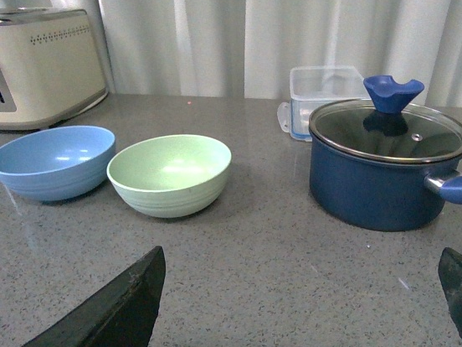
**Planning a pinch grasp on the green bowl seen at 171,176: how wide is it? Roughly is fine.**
about 12 cm

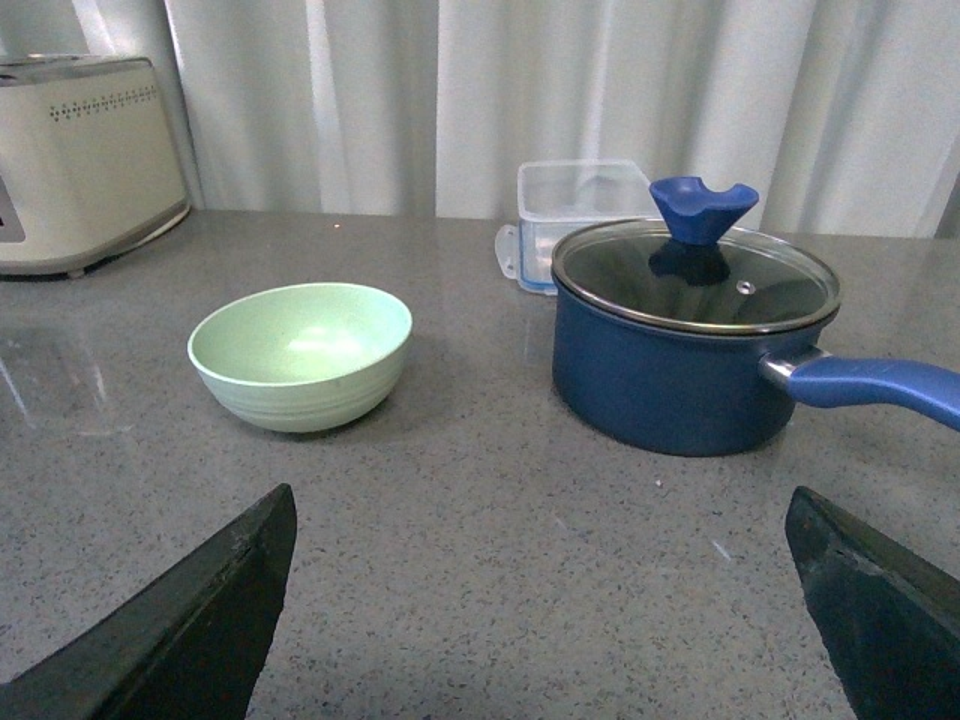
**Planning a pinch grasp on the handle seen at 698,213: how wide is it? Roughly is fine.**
about 5 cm

